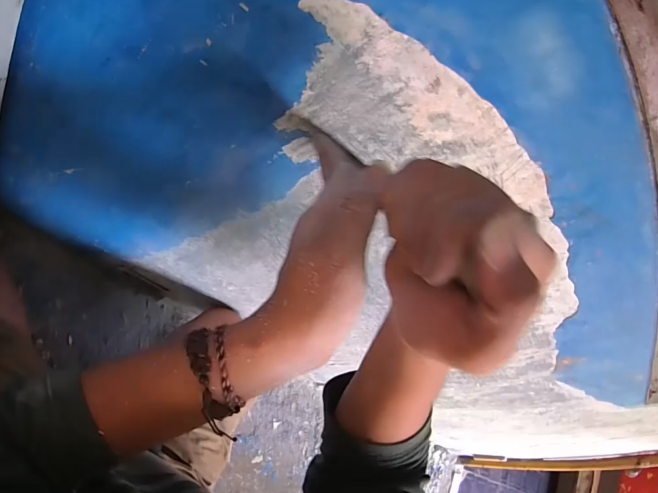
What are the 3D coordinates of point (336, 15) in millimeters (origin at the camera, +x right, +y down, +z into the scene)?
(12, -146, 227)

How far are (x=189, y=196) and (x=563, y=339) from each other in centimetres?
53.4

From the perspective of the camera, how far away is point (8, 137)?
1.187 feet

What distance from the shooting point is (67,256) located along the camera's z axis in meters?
0.621

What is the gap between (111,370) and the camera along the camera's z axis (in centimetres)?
19.7

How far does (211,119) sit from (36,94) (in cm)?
18.9

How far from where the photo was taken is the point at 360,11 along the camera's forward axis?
22.1 cm

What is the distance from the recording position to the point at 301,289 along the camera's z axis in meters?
0.199

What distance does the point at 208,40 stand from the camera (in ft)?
0.826

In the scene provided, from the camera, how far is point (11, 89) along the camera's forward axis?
0.296m

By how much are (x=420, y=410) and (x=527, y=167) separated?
20.1 centimetres

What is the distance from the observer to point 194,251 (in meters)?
0.519

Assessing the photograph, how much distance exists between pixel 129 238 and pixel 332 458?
41.4 cm

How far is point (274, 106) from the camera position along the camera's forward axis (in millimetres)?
296

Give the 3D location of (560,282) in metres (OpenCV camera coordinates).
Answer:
(0.265, 0.033, 0.401)

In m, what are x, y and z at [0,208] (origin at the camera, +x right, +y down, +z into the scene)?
(-0.561, -0.080, 0.532)
